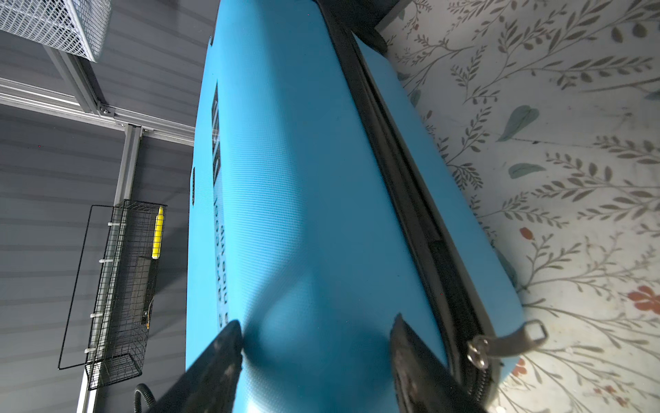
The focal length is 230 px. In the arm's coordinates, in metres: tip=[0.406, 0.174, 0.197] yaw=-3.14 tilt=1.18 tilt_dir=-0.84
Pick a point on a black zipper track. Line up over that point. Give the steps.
Black zipper track: at (461, 330)
Going straight down, the gripper lands at: (315, 333)
Offset right in the picture: about 0.019 m
Offset up in the picture: about -0.004 m
Picture right, in the arm's axes = (cos(yaw), sin(yaw)) = (cos(-3.14), sin(-3.14)) = (-1.000, -0.002)
Picture up, in the arm's axes = (-sin(yaw), cos(yaw)) = (0.002, -1.000)
Move = offset right * picture right + offset up * picture up = 0.019 * (-1.000, -0.002) + (-0.004) * (0.002, -1.000) = (-0.019, 0.004) m
New position = tip + move = (0.406, 0.174) + (-0.019, 0.004) = (0.387, 0.178) m
Distance to move = sqrt((-0.019)^2 + 0.004^2) = 0.019 m
Lined up to begin with (within 0.02 m)? 0.019 < 0.02, so yes
